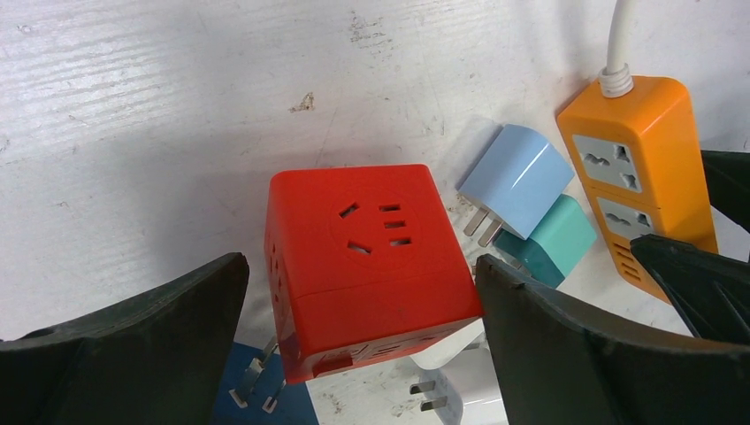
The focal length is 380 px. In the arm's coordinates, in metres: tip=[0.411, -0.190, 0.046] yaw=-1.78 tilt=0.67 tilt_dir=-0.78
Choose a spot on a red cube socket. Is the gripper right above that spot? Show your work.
Red cube socket: at (373, 294)
Going straight down, the gripper lands at: (359, 260)
Gap right in the image: about -0.010 m, ignoring height (the point only appears right of the landing spot because of the viewpoint)
Gap up in the image: about 0.007 m, ignoring height (the point only appears below the landing spot because of the viewpoint)
Image right, in the arm's axes = (cos(yaw), sin(yaw)) = (cos(-1.78), sin(-1.78)) = (-0.208, -0.978)
Image up, in the arm's axes = (-sin(yaw), cos(yaw)) = (0.978, -0.208)
Move = gap right * image right + gap up * image up = -0.010 * (-0.208, -0.978) + 0.007 * (0.978, -0.208) = (0.009, 0.008) m
Target = tip + move = (0.411, -0.190) + (0.009, 0.008) = (0.420, -0.182) m
Length of the move = sqrt(0.009^2 + 0.008^2) = 0.012 m
Lined up (within 0.02 m)? 0.012 < 0.02, so yes
